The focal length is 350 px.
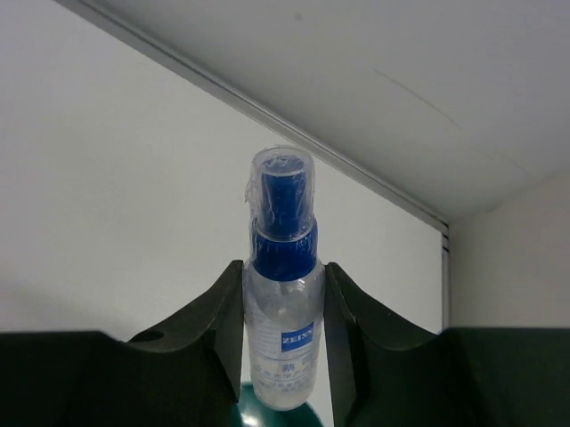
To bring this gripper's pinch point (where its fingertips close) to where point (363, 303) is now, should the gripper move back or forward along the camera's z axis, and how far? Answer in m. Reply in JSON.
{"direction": "back", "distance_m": 0.053}

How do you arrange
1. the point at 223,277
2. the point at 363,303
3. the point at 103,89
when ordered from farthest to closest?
the point at 103,89 > the point at 223,277 > the point at 363,303

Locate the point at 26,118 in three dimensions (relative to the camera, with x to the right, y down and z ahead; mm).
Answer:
(-293, -110, 383)

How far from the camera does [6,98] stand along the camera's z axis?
15.03 inches

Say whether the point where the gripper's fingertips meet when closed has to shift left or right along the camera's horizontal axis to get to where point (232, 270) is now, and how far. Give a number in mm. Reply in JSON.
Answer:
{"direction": "left", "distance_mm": 19}

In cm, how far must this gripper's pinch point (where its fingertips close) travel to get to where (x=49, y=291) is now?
29.6

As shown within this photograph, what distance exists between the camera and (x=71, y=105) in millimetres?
414

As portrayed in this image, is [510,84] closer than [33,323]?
No

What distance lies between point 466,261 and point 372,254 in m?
0.244

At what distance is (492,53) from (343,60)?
199 mm

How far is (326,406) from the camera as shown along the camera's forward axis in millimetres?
420

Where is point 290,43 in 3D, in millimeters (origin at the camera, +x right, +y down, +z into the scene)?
(-1, -256, 510)

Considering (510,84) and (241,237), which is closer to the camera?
(241,237)

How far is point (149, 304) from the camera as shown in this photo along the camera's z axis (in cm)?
36.9

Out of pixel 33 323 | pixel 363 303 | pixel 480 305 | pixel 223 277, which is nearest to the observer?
pixel 363 303

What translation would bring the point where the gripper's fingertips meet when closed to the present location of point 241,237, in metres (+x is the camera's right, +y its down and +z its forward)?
(-0.062, 0.004, 0.306)

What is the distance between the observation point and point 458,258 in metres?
0.700

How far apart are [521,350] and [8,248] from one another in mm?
414

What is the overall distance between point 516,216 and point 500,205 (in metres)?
0.045

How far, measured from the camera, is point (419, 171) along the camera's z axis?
2.144 ft

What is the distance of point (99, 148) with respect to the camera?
0.410 meters

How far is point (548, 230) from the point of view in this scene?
0.562 m

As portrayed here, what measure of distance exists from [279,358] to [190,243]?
30.5cm

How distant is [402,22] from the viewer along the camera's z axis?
45.6 centimetres

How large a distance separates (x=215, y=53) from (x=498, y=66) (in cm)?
41.3

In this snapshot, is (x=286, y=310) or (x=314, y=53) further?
(x=314, y=53)

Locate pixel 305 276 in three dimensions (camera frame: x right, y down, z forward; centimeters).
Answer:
(0.5, 2.1, 12.5)
